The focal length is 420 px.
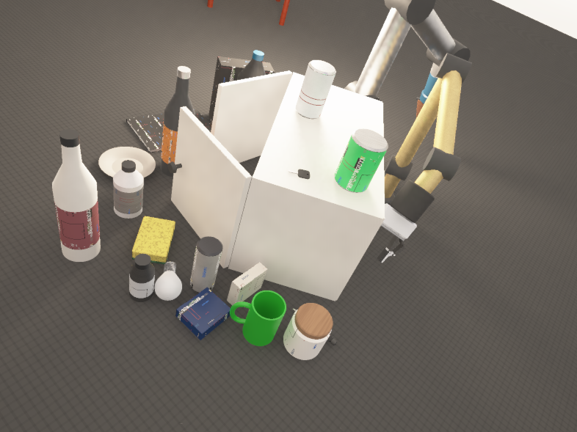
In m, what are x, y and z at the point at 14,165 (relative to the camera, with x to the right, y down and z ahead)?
(-0.681, -0.126, 1.039)

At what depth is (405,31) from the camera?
1.18 meters

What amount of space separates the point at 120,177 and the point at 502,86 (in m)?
2.33

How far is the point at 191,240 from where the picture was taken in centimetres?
101.5

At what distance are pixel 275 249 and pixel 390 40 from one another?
70.6cm

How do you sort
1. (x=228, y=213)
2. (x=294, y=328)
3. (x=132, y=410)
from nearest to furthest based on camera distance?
(x=132, y=410)
(x=294, y=328)
(x=228, y=213)

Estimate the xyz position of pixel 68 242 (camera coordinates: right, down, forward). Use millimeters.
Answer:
(-447, 54, 851)

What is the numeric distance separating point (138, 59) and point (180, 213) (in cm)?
82.0

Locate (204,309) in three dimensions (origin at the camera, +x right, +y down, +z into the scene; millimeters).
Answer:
(-173, 191, 860)

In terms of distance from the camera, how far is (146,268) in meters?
0.81

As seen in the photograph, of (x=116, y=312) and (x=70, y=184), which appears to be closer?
(x=70, y=184)

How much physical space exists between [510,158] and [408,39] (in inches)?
48.56

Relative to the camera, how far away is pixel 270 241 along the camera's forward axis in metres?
0.90

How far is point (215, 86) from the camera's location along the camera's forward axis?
133.3 cm

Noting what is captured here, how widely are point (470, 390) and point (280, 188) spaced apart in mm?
612

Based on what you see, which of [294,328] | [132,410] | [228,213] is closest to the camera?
[132,410]

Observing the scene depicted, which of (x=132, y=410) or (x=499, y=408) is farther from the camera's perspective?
(x=499, y=408)

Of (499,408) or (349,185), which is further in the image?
(499,408)

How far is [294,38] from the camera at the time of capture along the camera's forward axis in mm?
2149

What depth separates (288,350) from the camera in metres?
0.86

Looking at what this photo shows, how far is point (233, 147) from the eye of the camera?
120.9 cm

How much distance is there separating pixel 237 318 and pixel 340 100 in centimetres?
63.8

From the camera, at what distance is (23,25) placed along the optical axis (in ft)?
5.03
